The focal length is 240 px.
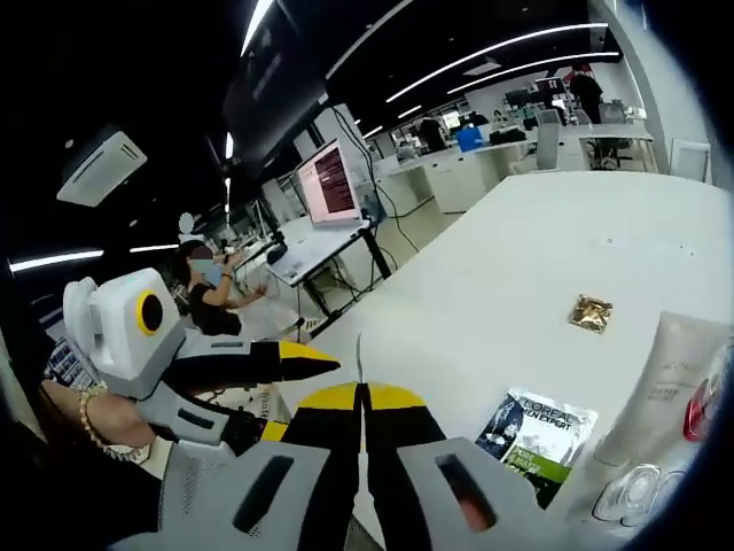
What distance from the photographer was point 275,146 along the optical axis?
0.593 metres

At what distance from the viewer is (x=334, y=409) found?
0.269 ft

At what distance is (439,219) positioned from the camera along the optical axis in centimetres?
292.6

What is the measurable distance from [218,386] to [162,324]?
6.8 cm

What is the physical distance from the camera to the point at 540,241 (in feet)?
1.390

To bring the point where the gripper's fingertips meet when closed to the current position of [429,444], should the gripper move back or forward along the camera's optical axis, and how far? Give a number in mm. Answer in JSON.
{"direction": "back", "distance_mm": 70}

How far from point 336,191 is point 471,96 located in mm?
5958

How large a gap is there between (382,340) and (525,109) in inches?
229.03

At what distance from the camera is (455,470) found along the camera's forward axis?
0.048 meters

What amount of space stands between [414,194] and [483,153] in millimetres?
1637

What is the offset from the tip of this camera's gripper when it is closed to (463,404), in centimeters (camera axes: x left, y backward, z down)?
(-10.9, -11.6, 9.8)

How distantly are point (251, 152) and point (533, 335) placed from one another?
3.063 feet

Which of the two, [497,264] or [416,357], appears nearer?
[416,357]

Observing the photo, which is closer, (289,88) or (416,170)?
(289,88)

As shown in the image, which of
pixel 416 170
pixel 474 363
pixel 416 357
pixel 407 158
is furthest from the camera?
pixel 407 158

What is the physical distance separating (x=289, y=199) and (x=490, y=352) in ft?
18.460

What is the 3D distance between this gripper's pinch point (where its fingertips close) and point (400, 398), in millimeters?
39

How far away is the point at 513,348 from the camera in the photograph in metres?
0.271

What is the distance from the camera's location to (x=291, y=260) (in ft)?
2.262

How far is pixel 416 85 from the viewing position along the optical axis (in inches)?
162.63

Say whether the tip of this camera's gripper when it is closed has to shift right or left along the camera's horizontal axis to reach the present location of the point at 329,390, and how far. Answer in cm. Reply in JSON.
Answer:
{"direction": "left", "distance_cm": 2.6}

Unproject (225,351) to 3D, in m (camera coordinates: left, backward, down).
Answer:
(0.105, -0.157, 0.057)

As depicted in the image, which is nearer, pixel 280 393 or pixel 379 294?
pixel 280 393

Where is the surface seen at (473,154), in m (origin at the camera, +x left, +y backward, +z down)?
(-1.153, -2.127, -1.279)

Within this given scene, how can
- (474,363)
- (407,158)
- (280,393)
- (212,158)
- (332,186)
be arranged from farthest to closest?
(407,158)
(212,158)
(332,186)
(280,393)
(474,363)

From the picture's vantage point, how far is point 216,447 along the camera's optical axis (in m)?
0.089

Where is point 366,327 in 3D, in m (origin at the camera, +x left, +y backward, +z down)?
(-0.007, -0.479, 0.103)
